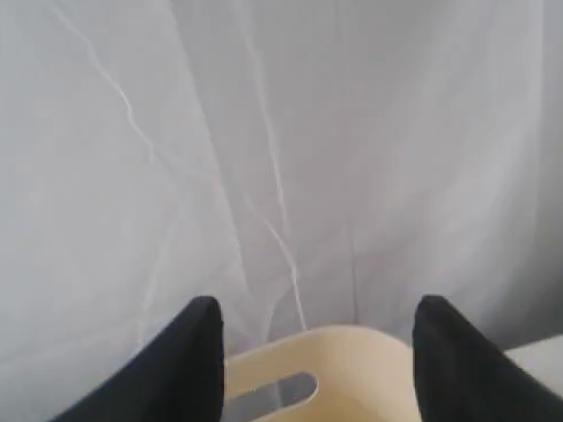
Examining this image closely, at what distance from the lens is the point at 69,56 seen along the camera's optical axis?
0.341m

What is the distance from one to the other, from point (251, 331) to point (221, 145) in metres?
0.176

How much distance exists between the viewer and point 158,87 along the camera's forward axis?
361 millimetres

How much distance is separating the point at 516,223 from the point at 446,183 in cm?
8.7

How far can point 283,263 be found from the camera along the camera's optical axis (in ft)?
1.506

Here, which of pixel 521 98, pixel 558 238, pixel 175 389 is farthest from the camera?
pixel 558 238

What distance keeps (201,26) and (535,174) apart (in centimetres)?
29.4

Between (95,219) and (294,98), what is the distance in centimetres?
16.1

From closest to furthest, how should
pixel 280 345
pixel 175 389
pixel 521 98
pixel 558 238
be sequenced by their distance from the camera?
1. pixel 175 389
2. pixel 280 345
3. pixel 521 98
4. pixel 558 238

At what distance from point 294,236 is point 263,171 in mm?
66

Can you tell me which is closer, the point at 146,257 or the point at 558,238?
the point at 146,257

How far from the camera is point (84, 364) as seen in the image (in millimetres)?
472

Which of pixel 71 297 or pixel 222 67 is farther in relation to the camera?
pixel 71 297

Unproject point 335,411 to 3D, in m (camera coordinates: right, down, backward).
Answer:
(0.034, 0.125, -0.364)

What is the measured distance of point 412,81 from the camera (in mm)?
393

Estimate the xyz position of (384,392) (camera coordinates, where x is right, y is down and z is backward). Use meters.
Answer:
(0.061, 0.107, -0.340)

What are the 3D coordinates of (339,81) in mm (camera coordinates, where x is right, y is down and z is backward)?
(39, -88, -382)

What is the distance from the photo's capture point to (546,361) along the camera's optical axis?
430 mm

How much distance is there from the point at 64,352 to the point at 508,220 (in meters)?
0.377

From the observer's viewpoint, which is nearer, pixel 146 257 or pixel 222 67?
pixel 222 67

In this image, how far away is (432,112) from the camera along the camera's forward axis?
410mm

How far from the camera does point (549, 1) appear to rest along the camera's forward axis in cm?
38.0

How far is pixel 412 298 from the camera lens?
51.0 centimetres
